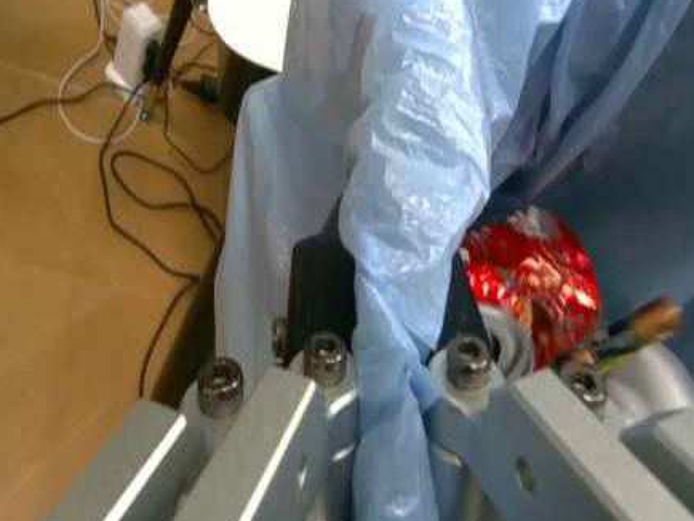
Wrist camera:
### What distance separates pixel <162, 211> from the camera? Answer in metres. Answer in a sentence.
The distance between the camera and pixel <162, 211> comes out to 1.128 m.

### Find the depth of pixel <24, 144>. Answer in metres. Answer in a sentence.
The depth of pixel <24, 144> is 1.035 m.

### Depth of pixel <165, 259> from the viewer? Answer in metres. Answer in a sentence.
The range from the camera to pixel <165, 259> is 1.081 m.

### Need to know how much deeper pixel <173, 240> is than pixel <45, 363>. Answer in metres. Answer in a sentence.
The distance from the camera to pixel <173, 240> exceeds that to pixel <45, 363> by 0.231 m.

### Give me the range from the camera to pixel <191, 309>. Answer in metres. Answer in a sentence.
The z-distance from the camera to pixel <191, 309> is 1.059 m.

